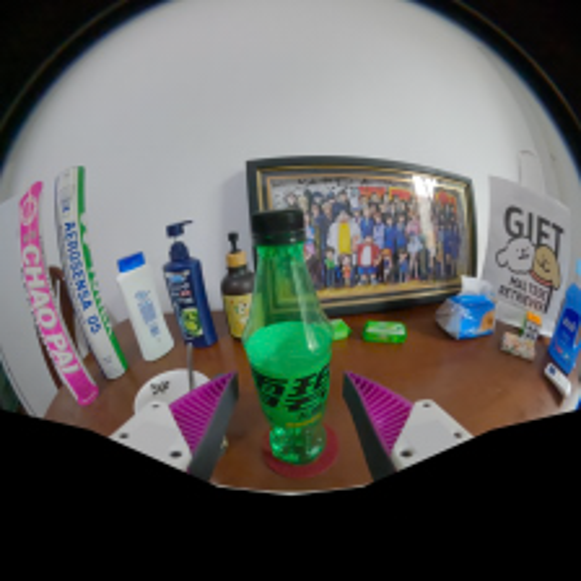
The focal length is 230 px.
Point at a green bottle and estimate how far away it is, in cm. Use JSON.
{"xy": [286, 338], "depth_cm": 12.7}
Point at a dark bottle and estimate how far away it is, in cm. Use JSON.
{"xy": [237, 286], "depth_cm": 39.2}
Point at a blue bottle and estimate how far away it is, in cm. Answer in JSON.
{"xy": [185, 278], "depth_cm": 36.3}
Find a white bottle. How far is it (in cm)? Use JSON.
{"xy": [136, 281], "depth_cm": 33.2}
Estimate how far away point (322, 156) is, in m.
0.42
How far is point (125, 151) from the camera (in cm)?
40.4
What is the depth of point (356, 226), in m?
0.47
